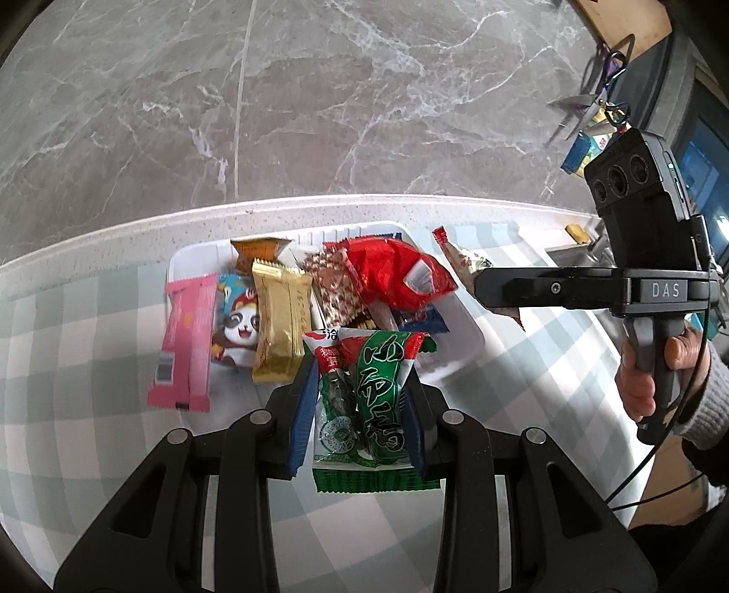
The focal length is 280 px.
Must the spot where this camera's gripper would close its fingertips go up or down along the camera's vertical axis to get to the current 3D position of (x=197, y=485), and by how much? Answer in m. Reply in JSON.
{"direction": "down", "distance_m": 0.021}

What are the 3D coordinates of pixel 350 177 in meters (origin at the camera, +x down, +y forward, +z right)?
(-0.131, 0.305, -0.008)

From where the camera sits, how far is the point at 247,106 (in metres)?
0.19

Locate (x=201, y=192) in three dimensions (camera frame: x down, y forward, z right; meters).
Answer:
(-0.099, 0.237, -0.154)

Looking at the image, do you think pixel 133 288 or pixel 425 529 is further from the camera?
pixel 133 288

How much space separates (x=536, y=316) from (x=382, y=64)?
0.39 m

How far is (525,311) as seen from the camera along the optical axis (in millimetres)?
360

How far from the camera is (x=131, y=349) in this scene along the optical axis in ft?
0.64

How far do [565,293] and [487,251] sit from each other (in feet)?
1.19

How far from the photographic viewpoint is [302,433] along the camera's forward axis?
0.08 m

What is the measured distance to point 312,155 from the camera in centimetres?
26.3

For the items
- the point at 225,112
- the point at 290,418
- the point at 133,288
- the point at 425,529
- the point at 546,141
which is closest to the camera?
the point at 290,418

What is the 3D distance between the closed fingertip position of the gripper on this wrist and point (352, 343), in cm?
1.9

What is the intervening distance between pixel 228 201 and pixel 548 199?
0.67 meters

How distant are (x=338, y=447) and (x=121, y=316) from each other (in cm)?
25.4

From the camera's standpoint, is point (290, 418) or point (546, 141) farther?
point (546, 141)

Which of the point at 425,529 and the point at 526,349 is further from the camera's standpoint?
the point at 526,349

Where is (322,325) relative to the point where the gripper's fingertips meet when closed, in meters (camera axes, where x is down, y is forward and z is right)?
(-0.010, 0.083, -0.026)

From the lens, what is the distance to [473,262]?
0.13 metres

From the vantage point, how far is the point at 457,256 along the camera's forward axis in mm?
129

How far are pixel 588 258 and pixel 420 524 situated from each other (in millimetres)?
965

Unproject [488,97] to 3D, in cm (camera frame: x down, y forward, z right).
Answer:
(-24.9, 26.9, 16.9)

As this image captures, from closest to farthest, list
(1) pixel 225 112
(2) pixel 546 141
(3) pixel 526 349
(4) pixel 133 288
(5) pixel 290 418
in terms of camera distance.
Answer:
(5) pixel 290 418
(1) pixel 225 112
(4) pixel 133 288
(3) pixel 526 349
(2) pixel 546 141

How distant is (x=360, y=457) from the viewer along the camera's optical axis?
98 mm

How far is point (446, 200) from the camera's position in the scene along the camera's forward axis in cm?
38.8

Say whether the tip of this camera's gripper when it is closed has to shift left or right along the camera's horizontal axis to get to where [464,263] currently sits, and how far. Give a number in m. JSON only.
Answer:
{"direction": "right", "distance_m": 0.052}

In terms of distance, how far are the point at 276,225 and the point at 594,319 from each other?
0.57 meters
